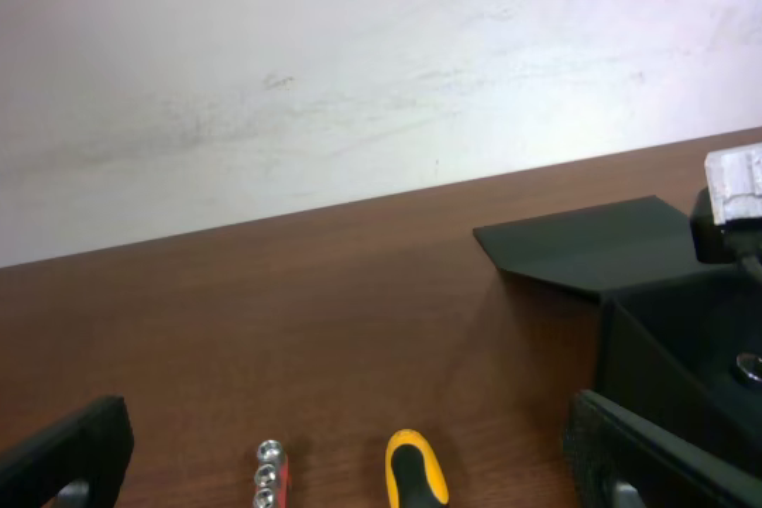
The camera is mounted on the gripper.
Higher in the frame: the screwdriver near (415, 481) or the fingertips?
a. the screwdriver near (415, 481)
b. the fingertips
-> b. the fingertips
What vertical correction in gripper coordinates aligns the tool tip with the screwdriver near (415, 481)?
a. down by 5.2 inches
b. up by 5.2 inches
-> a. down by 5.2 inches
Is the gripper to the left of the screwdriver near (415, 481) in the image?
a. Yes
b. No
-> a. Yes
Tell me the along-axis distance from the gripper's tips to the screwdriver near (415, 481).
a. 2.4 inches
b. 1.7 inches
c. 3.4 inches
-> c. 3.4 inches
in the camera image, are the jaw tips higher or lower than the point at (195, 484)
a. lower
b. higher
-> b. higher
